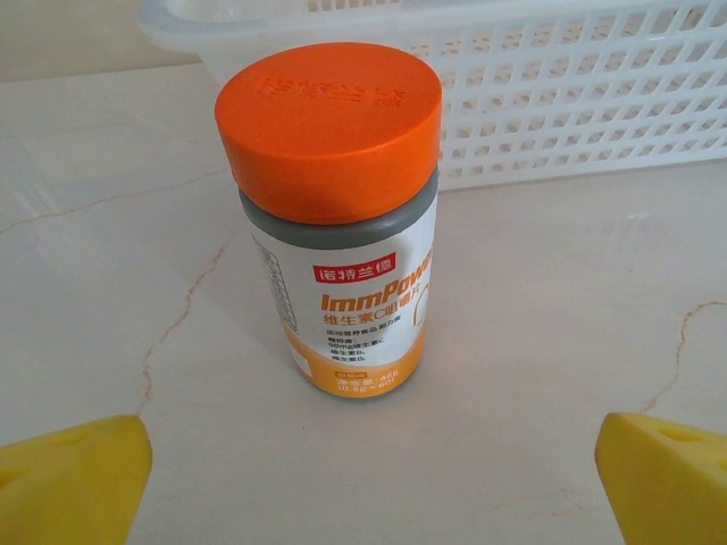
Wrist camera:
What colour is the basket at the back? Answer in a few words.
White
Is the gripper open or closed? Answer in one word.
Open
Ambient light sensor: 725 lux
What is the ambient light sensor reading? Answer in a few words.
725 lux
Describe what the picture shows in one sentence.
A supplement bottle with an orange lid stands on a pale, veined surface in front of a white plastic basket, with two yellow gripper fingers at the bottom corners.
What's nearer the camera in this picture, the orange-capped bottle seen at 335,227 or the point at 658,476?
The point at 658,476
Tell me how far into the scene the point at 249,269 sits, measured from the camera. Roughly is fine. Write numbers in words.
Twenty-one centimetres
